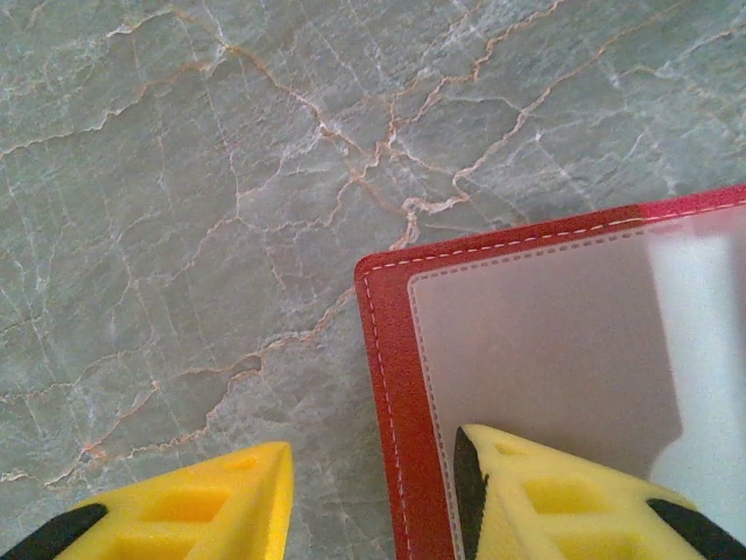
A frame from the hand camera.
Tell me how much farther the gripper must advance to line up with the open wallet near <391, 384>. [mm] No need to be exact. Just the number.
13
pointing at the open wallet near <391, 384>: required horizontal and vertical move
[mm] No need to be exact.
right: 4, then up: 7
